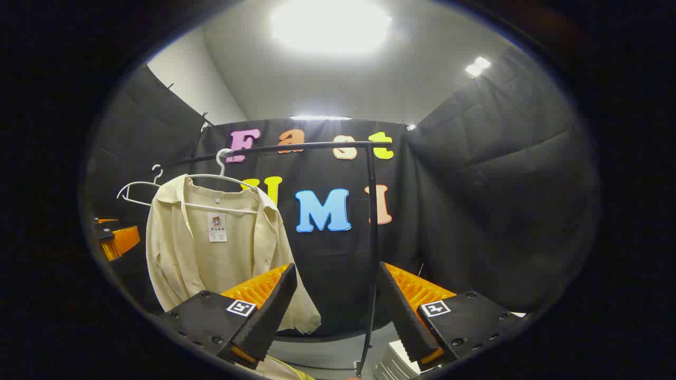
How far apart, point to point, are the point at <326, 197> and the point at <313, 232>, in millimeters? Tell me briefly.
About 262 millimeters apart.
From where the camera is, is the point at <304, 130> the more distant one compared to the point at <313, 232>? Reply YES or NO.
YES
How far off is the point at <309, 244> from whoever took this picture, in millimeters? Tell me briefly.
About 966 millimeters from the camera.
